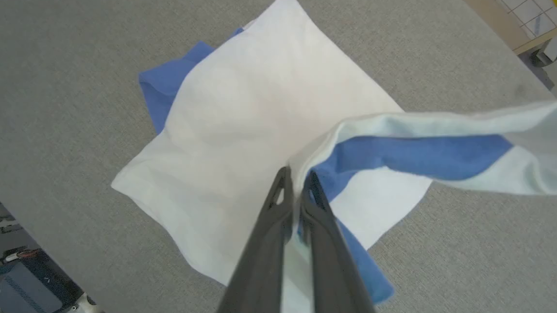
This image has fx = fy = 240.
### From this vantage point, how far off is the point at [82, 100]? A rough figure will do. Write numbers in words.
One hundred ninety-eight millimetres.

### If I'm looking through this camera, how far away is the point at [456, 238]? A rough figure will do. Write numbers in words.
Two hundred eight millimetres.

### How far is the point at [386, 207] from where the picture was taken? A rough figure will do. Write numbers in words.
Two hundred millimetres.

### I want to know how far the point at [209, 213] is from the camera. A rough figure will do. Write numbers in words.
One hundred ninety-four millimetres.

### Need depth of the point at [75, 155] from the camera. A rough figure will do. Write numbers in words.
One hundred ninety-six millimetres.

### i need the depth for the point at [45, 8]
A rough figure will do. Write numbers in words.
Two hundred two millimetres.

